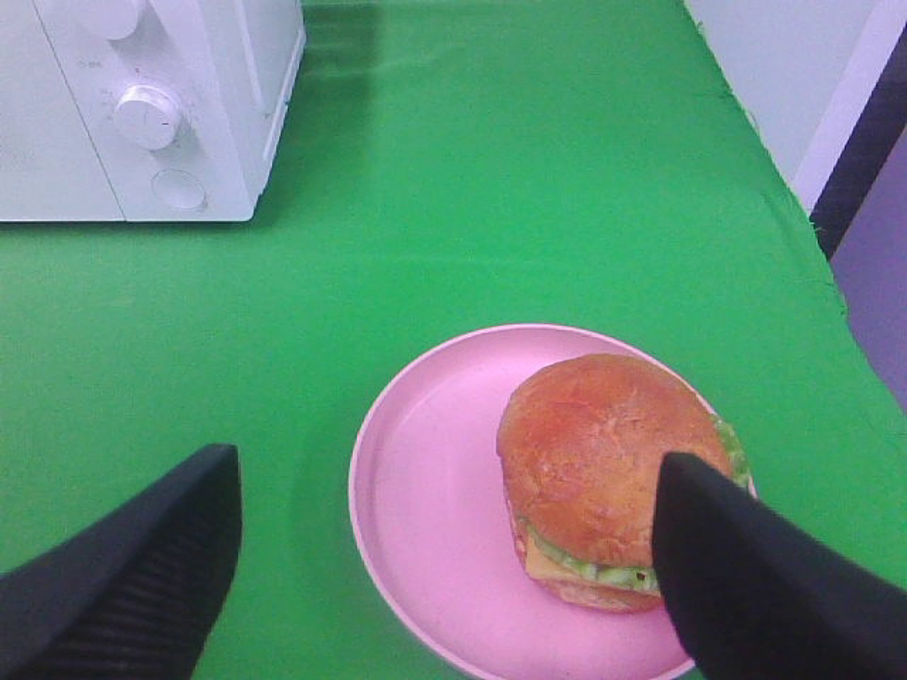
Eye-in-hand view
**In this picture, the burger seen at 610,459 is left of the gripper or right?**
Right.

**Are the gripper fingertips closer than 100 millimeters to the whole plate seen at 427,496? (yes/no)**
No.

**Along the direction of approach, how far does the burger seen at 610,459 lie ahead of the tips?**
151 millimeters.

